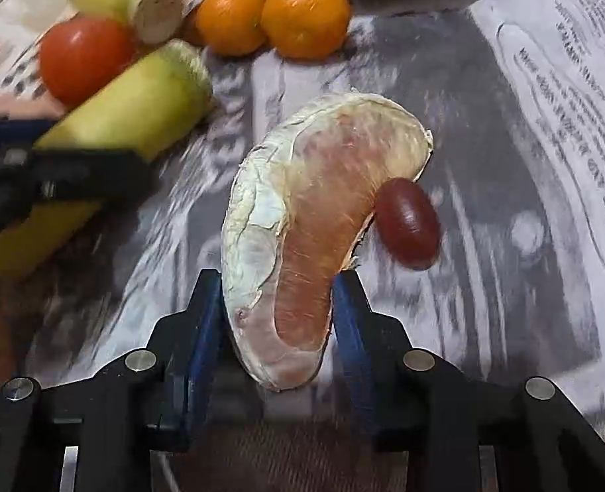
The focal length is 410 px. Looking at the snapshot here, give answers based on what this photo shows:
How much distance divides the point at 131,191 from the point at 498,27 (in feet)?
0.595

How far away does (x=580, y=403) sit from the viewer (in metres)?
0.106

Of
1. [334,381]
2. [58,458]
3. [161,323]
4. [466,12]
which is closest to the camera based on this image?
[58,458]

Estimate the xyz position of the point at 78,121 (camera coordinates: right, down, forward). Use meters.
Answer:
(-0.082, -0.043, 0.129)

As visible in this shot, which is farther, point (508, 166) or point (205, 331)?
point (508, 166)

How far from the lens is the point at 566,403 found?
2.58 inches

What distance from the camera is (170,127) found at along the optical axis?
141 mm

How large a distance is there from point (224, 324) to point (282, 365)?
0.020 metres

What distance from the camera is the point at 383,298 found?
128 millimetres

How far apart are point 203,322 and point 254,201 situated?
0.123 feet

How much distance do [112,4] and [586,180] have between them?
22.4 cm

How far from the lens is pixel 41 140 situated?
0.126 meters

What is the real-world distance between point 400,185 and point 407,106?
0.146 ft

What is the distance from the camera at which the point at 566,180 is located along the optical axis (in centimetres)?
12.9

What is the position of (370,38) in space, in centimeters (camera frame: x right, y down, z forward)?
(3.2, -9.2, 16.7)

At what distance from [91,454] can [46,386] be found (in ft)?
0.241

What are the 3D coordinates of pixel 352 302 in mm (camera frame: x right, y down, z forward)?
(13, 15, 106)

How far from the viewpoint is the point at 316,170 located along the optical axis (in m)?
0.124

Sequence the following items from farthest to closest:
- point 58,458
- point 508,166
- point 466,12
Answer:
point 466,12
point 508,166
point 58,458

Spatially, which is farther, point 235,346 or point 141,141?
point 141,141

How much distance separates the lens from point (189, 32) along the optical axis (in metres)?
0.176

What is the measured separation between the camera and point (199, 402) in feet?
0.261

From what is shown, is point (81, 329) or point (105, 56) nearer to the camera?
point (81, 329)
